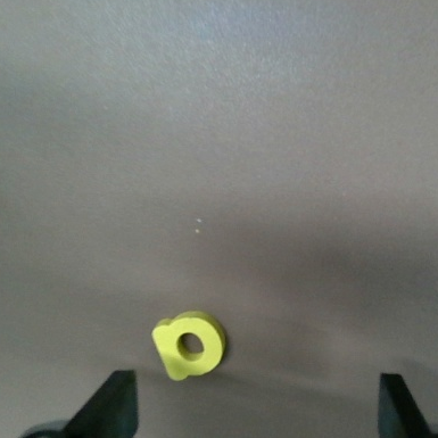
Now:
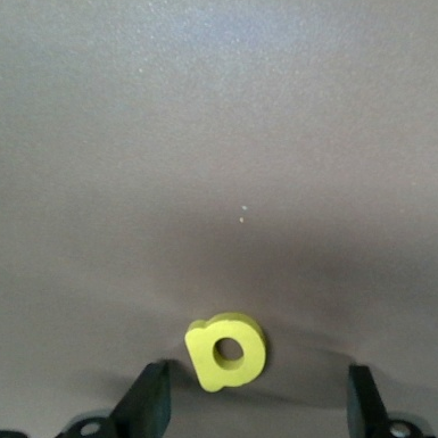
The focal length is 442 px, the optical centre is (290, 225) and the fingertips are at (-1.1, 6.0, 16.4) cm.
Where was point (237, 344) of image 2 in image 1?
[198, 339]
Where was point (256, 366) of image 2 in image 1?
[215, 358]
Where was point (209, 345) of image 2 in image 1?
[173, 340]
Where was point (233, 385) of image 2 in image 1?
[196, 374]
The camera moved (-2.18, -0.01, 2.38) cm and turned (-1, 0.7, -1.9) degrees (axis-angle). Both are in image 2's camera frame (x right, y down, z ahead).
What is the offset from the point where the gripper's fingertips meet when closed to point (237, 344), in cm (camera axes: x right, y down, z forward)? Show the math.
Match in image 1: (198, 339)
Lens distortion: small
With the camera's turn undone = (198, 339) rotated by (1, -0.7, 1.9) degrees = (189, 328)
Disparity in x = 189 - 237 = -48 px
Pixels from centre = 189 - 290 = -101 px
Depth = (focal length · move right - pixels from centre · move ahead) / disparity = (442 · (-2.18) - (-101) · 2.38) / (-48) = (-963.56 - (-240.38)) / (-48) = -723.18 / (-48) = 15.1 cm
Right of the camera = (x - centre x) · depth / focal length = (237 - 290) · 15.1 / 442 = -1.8 cm
Down from the camera = (y - centre y) · depth / focal length = (344 - 225) · 15.1 / 442 = 4.1 cm
From the fingertips = (right, down, depth) - fingertips = (-1.8, 4.1, 15.1) - (-1.1, 6.0, 16.4) = (-0.7, -1.9, -1.3) cm
Between the fingers? no
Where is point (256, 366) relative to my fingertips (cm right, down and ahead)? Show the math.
Match in image 1: (215, 358)
Lens distortion: small
With the camera's turn undone = (215, 358) rotated by (1, -0.7, 1.9) degrees = (206, 347)
Disparity in x = 206 - 256 = -50 px
Pixels from centre = 206 - 290 = -84 px
Depth = (focal length · move right - pixels from centre · move ahead) / disparity = (442 · (-2.18) - (-84) · 2.38) / (-50) = (-963.56 - (-199.92)) / (-50) = -763.64 / (-50) = 15.3 cm
Right of the camera = (x - centre x) · depth / focal length = (256 - 290) · 15.3 / 442 = -1.2 cm
Down from the camera = (y - centre y) · depth / focal length = (366 - 225) · 15.3 / 442 = 4.9 cm
From the fingertips = (right, down, depth) - fingertips = (-1.2, 4.9, 15.3) - (-1.1, 6.0, 16.4) = (-0.1, -1.1, -1.1) cm
Between the fingers? maybe
